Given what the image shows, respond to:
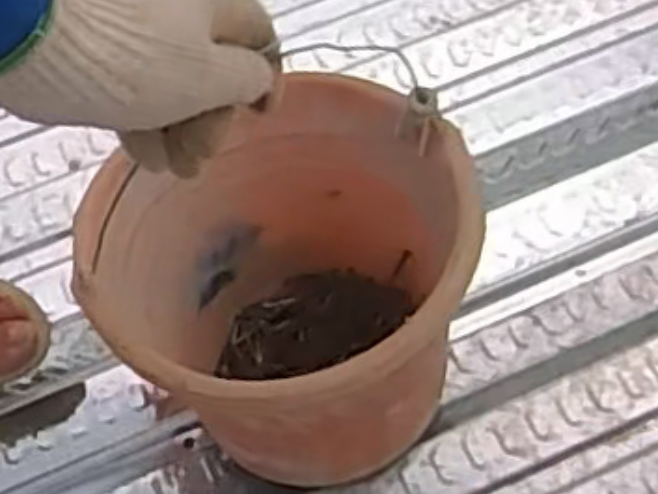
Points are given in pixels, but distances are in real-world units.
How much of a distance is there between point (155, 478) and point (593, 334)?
0.372 metres

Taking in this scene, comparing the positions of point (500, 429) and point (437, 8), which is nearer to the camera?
point (500, 429)

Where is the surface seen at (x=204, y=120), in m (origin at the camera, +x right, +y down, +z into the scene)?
(-0.059, -0.060, 0.509)

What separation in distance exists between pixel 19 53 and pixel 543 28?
64.4cm

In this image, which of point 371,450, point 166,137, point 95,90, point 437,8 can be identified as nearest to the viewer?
point 95,90

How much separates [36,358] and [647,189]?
0.535 metres

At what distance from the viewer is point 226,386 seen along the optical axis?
610 mm

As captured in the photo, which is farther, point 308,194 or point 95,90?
point 308,194

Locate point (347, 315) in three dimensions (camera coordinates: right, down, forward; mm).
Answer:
(15, 55, 849)

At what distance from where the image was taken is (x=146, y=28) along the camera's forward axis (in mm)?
434

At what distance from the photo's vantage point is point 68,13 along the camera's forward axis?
16.18 inches

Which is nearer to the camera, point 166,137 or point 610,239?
point 166,137

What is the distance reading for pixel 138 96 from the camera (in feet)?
1.440

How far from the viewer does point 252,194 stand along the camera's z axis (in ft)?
2.710

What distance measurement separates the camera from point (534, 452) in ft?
2.607

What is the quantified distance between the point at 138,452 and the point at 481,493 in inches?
10.42

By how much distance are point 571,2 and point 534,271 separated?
249 mm

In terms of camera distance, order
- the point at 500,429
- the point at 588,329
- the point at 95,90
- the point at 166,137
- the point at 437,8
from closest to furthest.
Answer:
the point at 95,90 < the point at 166,137 < the point at 500,429 < the point at 588,329 < the point at 437,8

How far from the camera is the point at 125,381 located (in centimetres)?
85.7

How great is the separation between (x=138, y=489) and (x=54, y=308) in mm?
157

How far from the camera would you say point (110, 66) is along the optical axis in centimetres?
42.4

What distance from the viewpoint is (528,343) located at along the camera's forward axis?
88.4cm

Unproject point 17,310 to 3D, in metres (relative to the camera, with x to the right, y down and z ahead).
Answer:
(-0.233, 0.047, 0.795)
